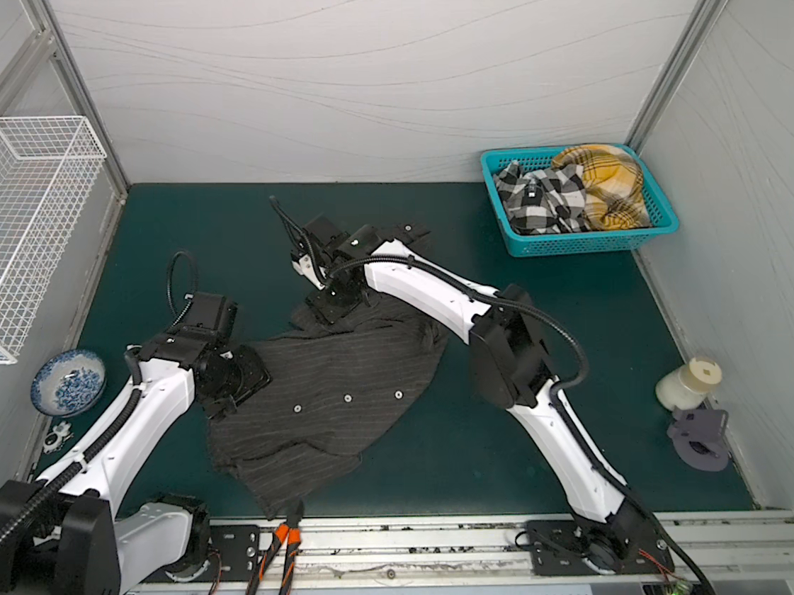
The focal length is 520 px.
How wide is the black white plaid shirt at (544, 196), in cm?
17.5
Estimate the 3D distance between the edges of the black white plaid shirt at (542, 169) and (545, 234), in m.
0.16
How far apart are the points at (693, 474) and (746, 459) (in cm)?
13.9
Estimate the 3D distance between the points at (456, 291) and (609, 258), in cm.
63.3
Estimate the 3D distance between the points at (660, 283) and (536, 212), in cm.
33.2
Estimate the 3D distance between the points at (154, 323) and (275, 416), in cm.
29.6
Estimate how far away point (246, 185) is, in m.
1.25
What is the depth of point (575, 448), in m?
0.64
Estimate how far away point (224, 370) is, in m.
0.71
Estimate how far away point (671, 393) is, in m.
0.88
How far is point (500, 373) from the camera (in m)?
0.59
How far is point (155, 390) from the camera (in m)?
0.54
